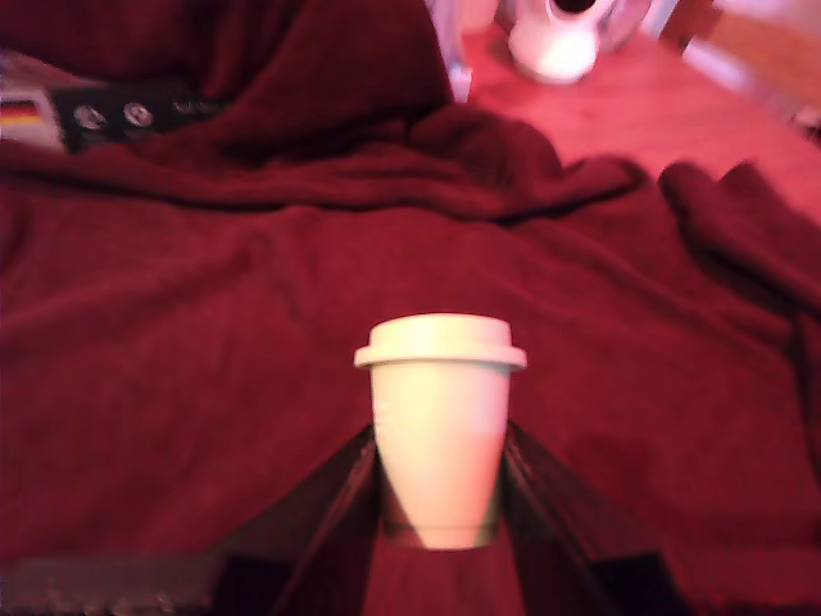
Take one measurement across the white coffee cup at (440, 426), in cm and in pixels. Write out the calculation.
Real size: about 4.2 cm
Edge pixels: (440, 315), (440, 548)
Apparent size = 548 - 315 = 233 px
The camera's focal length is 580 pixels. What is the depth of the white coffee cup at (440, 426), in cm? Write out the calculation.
Distance = focal length * real size / apparent size = 580 * 4.2 / 233 = 10.5 cm
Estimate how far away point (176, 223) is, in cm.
32.8
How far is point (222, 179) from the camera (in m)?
0.347
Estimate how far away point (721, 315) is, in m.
0.334
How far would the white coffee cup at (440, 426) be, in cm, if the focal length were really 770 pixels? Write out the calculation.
Distance = focal length * real size / apparent size = 770 * 4.2 / 233 = 13.9 cm
